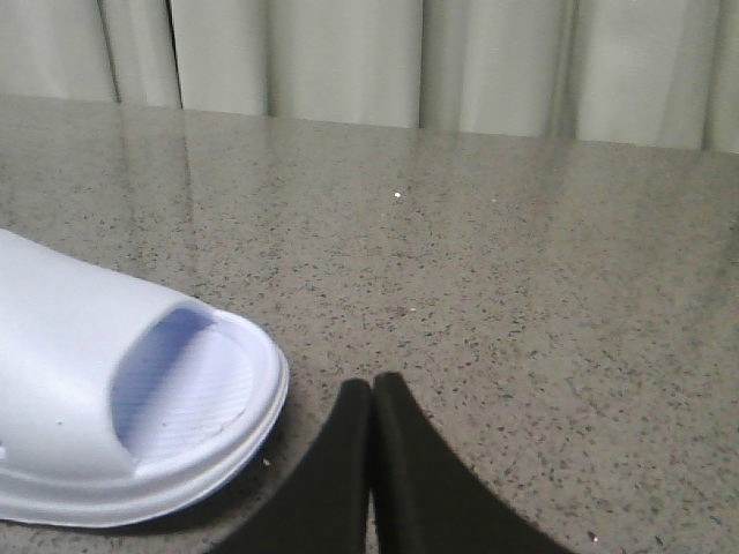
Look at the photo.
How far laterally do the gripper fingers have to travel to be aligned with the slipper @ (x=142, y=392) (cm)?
Probably 7.7 centimeters left.

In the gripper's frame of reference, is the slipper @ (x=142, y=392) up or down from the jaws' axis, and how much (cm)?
Go 3.6 centimeters down.

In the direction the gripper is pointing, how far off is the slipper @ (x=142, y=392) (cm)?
Still 6.5 centimeters.

